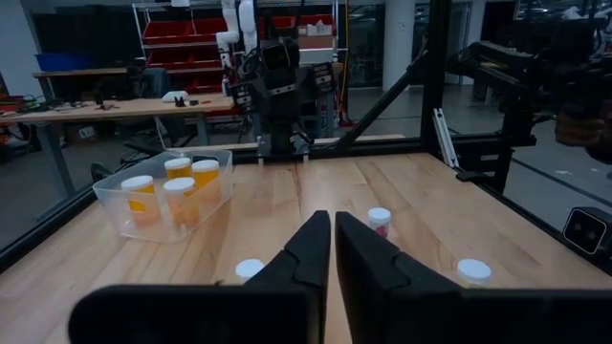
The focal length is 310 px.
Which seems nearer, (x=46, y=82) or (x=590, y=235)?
(x=590, y=235)

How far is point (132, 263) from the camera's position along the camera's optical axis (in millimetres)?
397

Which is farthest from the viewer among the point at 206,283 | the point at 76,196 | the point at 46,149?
the point at 46,149

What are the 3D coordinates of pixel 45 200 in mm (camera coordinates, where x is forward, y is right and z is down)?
(2700, -2317, 222)

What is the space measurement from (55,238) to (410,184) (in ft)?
1.970

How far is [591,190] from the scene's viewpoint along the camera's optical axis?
2.400 meters

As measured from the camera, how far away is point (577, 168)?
2.827m

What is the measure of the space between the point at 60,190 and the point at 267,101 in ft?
9.800

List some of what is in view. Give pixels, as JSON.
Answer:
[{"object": "clear bin", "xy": [116, 204]}]

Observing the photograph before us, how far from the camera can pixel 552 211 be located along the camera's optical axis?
2.145 meters

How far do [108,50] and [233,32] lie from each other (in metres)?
3.508

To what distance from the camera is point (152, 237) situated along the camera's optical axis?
441 millimetres

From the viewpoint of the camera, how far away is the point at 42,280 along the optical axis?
1.219ft

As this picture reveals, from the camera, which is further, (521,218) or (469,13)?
(469,13)

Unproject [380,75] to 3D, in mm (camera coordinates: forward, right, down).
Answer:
(5053, 1178, -1637)

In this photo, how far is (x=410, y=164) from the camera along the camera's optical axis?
70.2 centimetres

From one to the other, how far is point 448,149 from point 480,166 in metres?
0.147

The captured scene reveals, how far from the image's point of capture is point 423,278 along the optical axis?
0.203 ft
